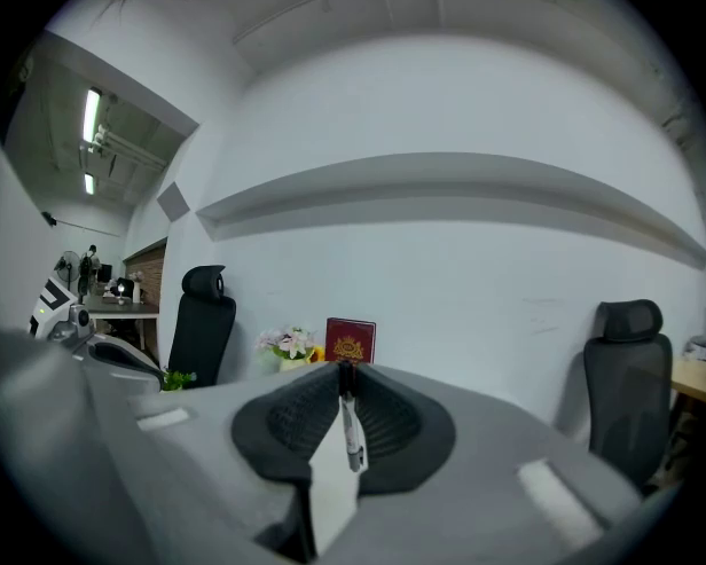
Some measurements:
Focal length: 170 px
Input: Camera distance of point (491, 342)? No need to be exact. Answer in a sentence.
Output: It's roughly 47 cm from the lens.
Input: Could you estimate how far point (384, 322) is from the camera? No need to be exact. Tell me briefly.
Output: 57 cm or so.
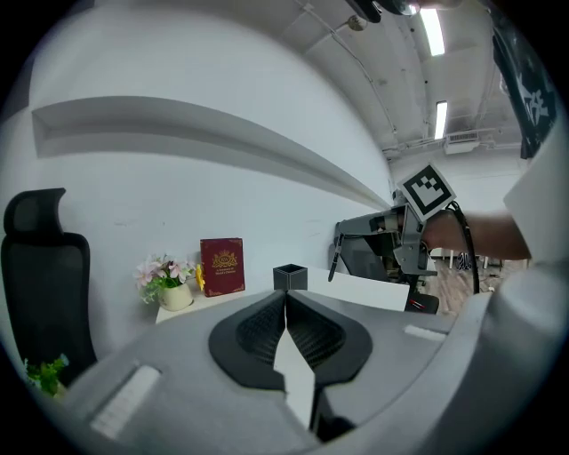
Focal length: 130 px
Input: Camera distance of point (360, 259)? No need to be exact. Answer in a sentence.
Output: It's roughly 106 cm from the lens.
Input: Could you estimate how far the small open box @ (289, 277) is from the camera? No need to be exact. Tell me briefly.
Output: 39 cm or so.
